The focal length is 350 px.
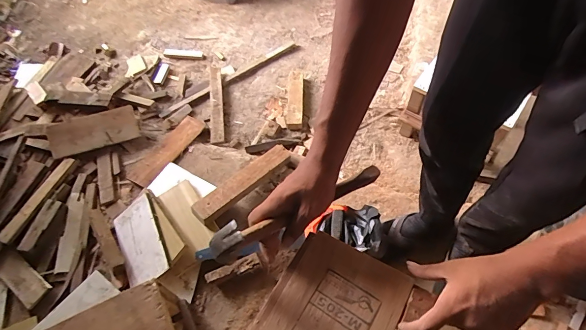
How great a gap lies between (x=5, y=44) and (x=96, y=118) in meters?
0.821

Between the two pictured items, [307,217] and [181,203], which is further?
[181,203]

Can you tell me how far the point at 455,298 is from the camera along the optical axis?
14.27 inches

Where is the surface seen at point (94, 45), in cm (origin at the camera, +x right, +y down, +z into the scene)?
(-92.2, -55.7, 164.4)

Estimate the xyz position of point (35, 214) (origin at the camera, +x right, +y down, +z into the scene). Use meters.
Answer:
(-0.780, 0.151, 1.070)

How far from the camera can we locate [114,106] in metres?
1.298

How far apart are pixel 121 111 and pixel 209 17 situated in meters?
0.673

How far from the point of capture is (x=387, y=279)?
460mm

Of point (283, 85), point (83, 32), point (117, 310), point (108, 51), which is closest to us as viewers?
point (117, 310)

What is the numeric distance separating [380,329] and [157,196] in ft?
2.742

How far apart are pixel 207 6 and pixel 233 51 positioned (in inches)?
14.37

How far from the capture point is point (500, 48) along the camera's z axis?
517 millimetres

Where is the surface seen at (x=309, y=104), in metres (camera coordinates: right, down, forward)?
(0.062, -0.228, 1.338)

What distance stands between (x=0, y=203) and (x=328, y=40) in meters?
1.373

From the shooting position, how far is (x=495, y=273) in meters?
0.365

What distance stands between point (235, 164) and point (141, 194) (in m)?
0.318

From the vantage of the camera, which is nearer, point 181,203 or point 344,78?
point 344,78

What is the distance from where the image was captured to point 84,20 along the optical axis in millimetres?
1731

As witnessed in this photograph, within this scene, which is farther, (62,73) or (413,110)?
(62,73)

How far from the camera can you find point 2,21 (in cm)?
168.5

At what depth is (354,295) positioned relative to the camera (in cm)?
45.2

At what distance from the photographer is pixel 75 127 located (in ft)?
4.122

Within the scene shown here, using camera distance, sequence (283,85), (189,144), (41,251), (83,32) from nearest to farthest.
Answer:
(41,251)
(189,144)
(283,85)
(83,32)
